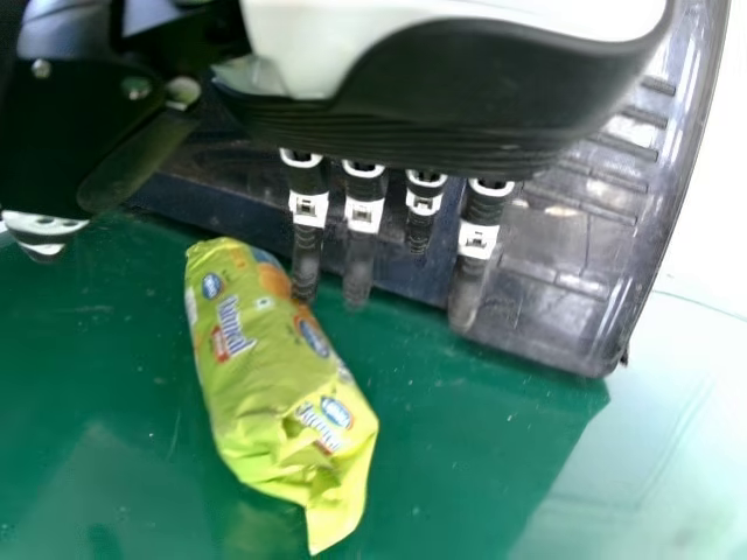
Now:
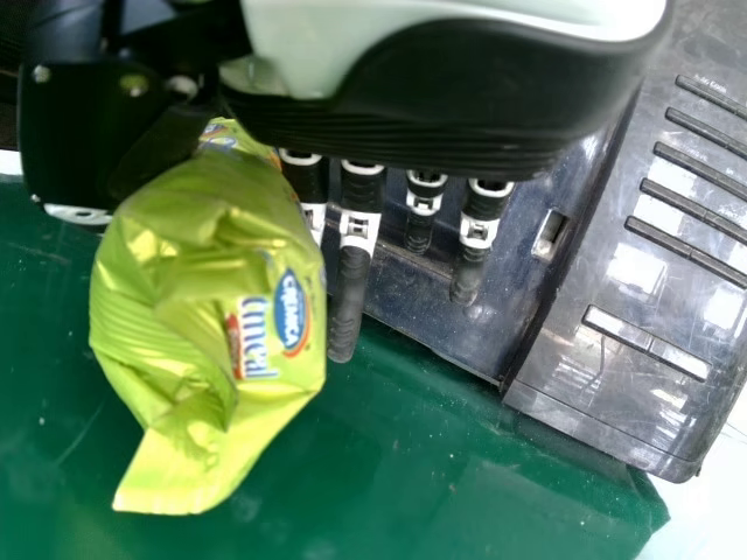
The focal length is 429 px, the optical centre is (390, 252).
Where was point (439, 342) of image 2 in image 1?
[400, 288]
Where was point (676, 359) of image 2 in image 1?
[578, 286]
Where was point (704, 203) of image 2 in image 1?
[589, 161]
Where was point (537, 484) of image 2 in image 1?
[476, 392]
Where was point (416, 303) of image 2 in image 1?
[377, 261]
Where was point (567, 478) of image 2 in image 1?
[503, 383]
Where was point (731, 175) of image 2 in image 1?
[613, 133]
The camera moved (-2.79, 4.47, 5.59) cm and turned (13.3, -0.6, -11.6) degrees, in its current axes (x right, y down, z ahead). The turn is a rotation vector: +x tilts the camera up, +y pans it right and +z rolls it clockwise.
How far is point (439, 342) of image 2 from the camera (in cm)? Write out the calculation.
Match in image 1: (400, 288)
Lens distortion: small
Without the rotation = (400, 288) rotated by (-13.3, 0.6, 11.6) degrees = (387, 393)
Parallax in x = 387 - 439 = -52 px
Pixels from centre = 387 - 390 = -3 px
Depth = (focal length · move right - pixels from centre · move ahead) / parallax = (429 · (-2.79) - (-3) · 5.59) / (-52) = (-1196.91 - (-16.77)) / (-52) = -1180.14 / (-52) = 22.7 cm
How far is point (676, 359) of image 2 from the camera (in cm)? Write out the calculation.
Match in image 1: (578, 286)
Lens distortion: too large to triangulate
Depth ≈ 15.8 cm
